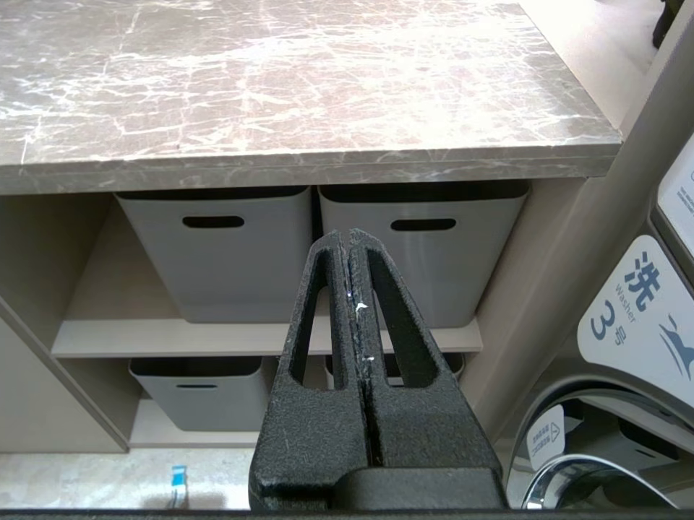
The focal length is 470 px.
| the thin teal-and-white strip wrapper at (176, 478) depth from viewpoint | 1.040 meters |
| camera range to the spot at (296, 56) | 0.540 meters |
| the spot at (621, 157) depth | 0.446 meters |
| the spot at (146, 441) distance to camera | 1.058 meters |
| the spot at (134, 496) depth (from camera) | 1.009 meters |
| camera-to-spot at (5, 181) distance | 0.418 meters |
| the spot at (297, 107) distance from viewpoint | 0.464 meters |
